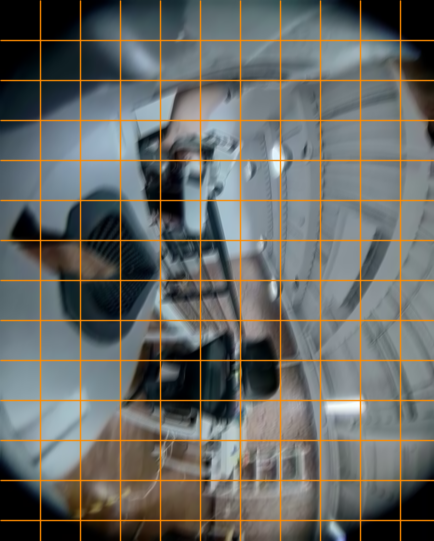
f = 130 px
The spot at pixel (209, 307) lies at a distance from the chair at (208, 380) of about 4.40 metres.
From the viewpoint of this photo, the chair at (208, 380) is 0.55 metres away.
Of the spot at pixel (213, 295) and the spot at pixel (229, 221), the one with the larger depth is the spot at pixel (229, 221).
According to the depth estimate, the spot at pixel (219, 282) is 5.88 metres from the camera.
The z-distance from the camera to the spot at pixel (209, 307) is 4.87 metres.
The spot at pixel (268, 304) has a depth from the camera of 4.37 metres.
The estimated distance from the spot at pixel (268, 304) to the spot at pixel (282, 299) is 0.53 metres.
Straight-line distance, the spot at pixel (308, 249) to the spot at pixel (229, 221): 4.08 metres.
